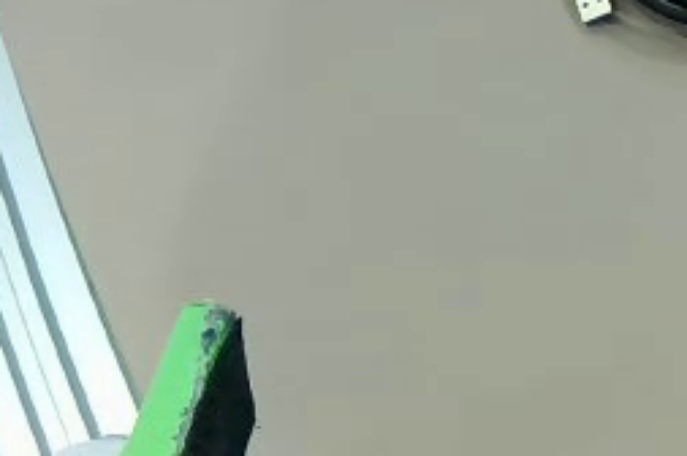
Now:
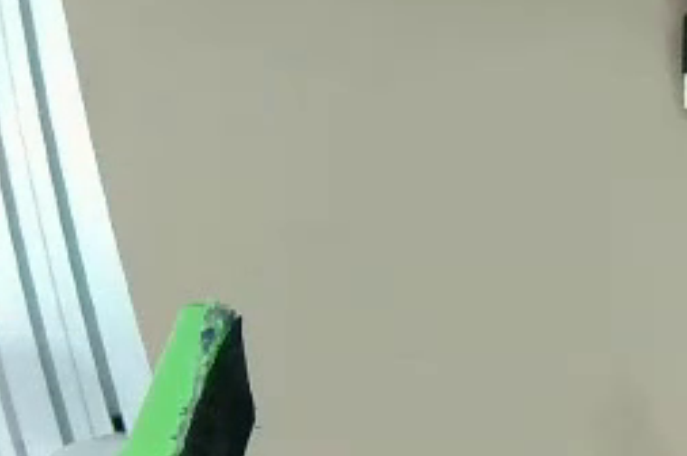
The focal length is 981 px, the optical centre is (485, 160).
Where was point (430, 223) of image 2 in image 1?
[375, 177]
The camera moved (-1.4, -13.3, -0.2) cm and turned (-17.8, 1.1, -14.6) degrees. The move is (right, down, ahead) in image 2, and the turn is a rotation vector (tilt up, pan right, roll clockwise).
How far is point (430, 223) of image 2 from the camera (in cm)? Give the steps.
In image 1: (375, 177)
Lens distortion: small
With the camera's turn undone = (375, 177) rotated by (17.8, -1.1, 14.6) degrees = (390, -166)
Disparity in y = -166 - 223 = -389 px
Pixels from centre = -166 - 160 = -326 px
Depth = (focal length * move down - pixels from centre * move ahead) / disparity = (981 * (-13.3) - (-326) * (-0.2)) / (-389) = (-13047.3 - 65.2) / (-389) = -13112.5 / (-389) = 33.7 cm
